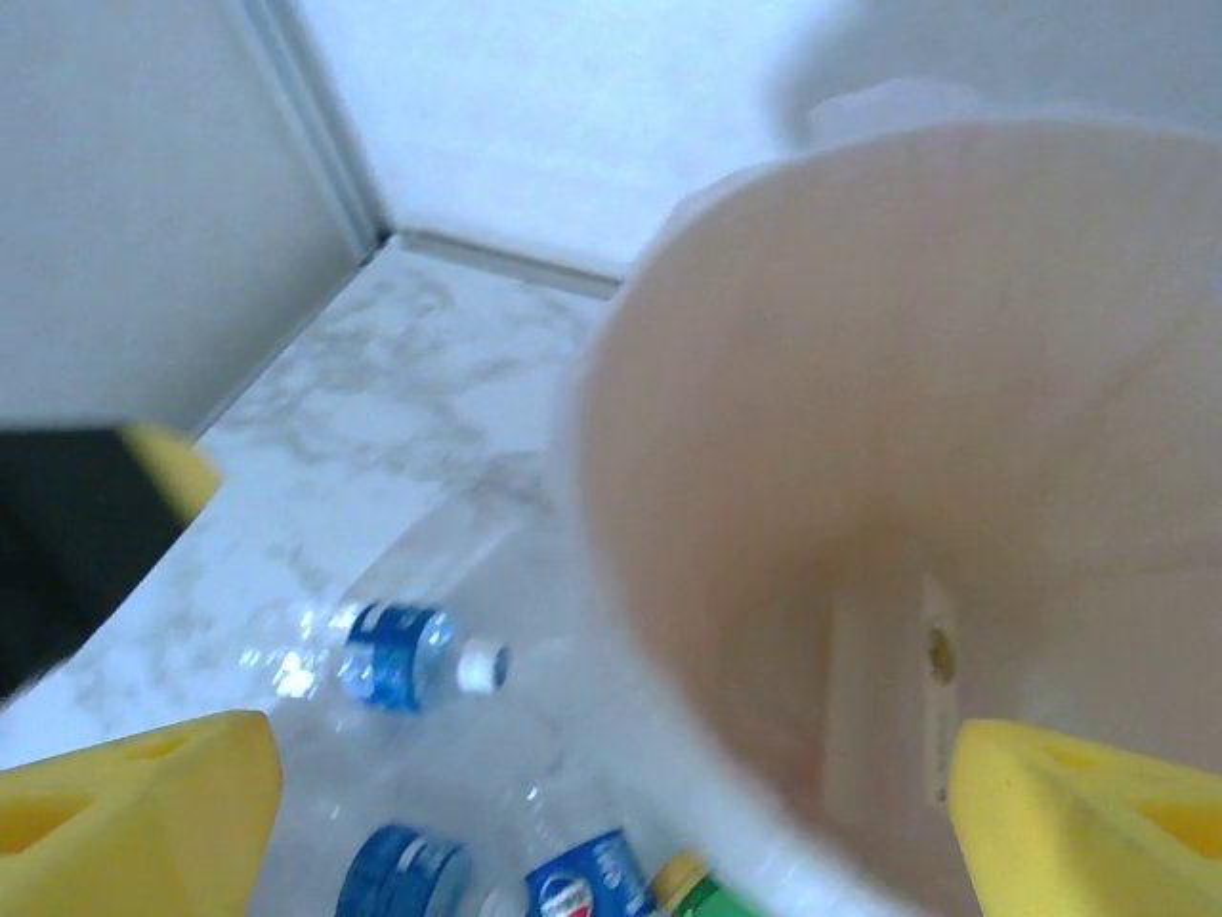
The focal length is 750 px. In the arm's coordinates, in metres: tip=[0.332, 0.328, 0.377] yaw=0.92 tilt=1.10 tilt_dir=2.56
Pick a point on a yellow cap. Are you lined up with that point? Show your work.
Yellow cap: at (684, 870)
Going straight down, the gripper lands: below the picture
Gap right in the picture ≈ -0.011 m
Gap up in the picture ≈ 0.043 m
Picture right, in the arm's axes = (cos(yaw), sin(yaw)) = (cos(0.92), sin(0.92)) = (0.606, 0.796)
Picture up, in the arm's axes = (-sin(yaw), cos(yaw)) = (-0.796, 0.606)
Move = gap right × picture right + gap up × picture up = -0.011 × (0.606, 0.796) + 0.043 × (-0.796, 0.606) = (-0.041, 0.017) m
New position = tip + move = (0.332, 0.328) + (-0.041, 0.017) = (0.291, 0.345) m
Distance to move = √((-0.041)² + 0.017²) = 0.044 m
Lined up (within 0.02 m)? 0.044 ≥ 0.02, so no
